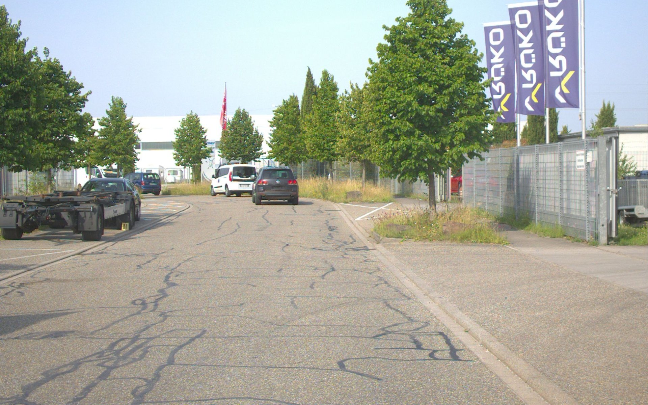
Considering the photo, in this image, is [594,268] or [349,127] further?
[349,127]

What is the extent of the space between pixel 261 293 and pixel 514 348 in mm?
5727

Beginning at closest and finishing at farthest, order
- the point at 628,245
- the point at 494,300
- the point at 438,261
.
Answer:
the point at 494,300 < the point at 438,261 < the point at 628,245

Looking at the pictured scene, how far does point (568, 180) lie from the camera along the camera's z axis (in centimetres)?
2764

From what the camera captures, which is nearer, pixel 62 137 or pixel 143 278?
pixel 143 278

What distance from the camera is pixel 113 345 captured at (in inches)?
429

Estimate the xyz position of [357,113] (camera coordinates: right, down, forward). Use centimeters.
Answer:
(162, -390, 5321)

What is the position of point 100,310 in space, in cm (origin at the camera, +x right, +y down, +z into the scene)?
(-264, 133, 1378)

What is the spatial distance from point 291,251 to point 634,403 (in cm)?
1618

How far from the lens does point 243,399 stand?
809 cm

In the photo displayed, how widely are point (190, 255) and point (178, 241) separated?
499 cm

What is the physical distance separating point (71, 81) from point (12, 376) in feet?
101

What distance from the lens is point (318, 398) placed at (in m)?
8.22

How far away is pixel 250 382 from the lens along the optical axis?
885cm

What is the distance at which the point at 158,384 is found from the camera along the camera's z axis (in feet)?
28.8

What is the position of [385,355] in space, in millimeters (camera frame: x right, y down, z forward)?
(566, 1381, 10228)

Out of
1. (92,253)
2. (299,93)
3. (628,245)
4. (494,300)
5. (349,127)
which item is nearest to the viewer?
(494,300)

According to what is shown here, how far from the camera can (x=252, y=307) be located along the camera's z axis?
544 inches

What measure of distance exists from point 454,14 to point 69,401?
20.5 metres

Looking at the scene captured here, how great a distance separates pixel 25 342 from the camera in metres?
11.3

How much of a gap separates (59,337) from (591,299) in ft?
20.8

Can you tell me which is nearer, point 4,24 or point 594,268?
point 594,268

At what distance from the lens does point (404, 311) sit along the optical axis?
1375cm
